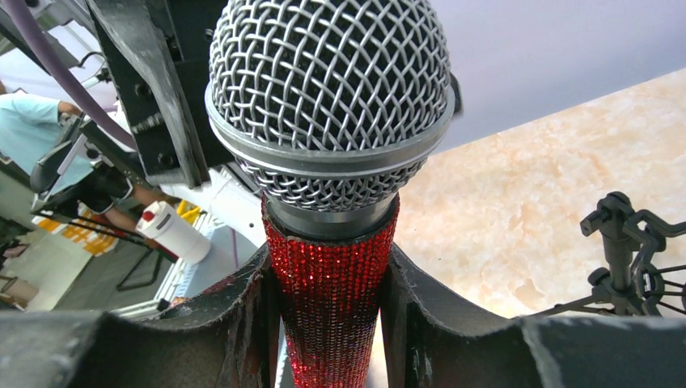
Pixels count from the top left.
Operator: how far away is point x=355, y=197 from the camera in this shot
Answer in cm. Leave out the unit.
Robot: 7.5
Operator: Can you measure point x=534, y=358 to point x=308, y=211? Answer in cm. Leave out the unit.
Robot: 5.4
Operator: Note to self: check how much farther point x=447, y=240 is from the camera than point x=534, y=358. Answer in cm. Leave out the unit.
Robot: 50.8
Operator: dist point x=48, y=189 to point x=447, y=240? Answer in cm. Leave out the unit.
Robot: 66.0
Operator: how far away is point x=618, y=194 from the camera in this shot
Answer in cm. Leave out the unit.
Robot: 24.6
